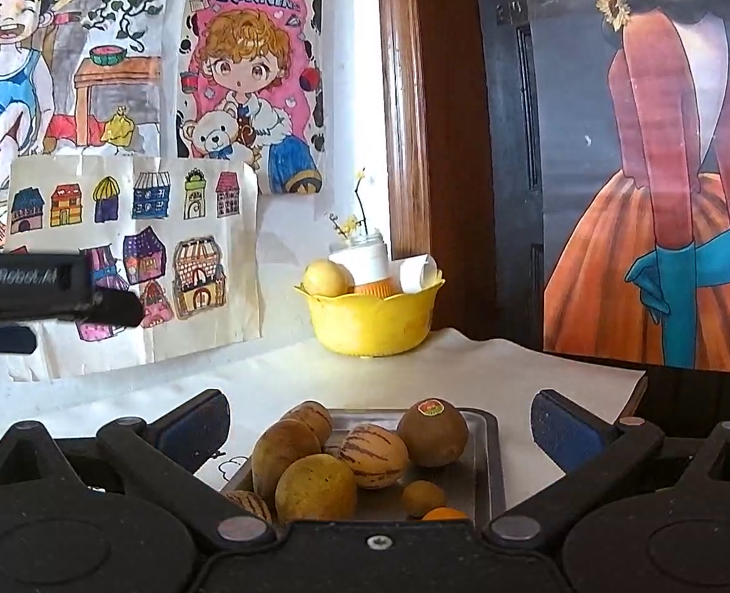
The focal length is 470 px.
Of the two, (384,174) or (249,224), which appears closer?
(249,224)

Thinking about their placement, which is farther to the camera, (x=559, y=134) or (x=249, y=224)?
(x=559, y=134)

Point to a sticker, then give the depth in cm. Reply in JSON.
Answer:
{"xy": [431, 408], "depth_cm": 36.3}

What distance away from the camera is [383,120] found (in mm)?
739

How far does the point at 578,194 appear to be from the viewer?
767mm

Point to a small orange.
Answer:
(444, 515)

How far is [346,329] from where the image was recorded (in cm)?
62.0

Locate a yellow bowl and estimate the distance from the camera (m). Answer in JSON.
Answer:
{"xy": [372, 319], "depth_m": 0.604}

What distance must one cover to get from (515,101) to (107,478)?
89.5 cm

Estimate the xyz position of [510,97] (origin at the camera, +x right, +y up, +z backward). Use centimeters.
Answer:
(27.6, 38.0, -80.6)

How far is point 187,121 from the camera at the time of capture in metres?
0.563

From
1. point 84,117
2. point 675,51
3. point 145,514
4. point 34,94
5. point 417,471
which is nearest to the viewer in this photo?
point 145,514

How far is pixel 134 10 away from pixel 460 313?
716mm

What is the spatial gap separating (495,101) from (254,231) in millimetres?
527

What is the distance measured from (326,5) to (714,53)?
685mm

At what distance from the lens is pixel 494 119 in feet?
2.744

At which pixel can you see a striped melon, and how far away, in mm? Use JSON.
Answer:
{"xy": [375, 455], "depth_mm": 324}

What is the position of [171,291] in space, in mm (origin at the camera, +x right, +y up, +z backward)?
(-251, 5, -569)

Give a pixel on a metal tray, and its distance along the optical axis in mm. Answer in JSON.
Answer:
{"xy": [491, 451], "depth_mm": 347}

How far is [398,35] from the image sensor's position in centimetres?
68.1

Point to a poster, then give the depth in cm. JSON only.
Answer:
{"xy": [688, 132], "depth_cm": 61.5}

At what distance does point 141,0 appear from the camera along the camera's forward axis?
47.4 cm

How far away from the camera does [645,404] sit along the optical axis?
0.755 meters
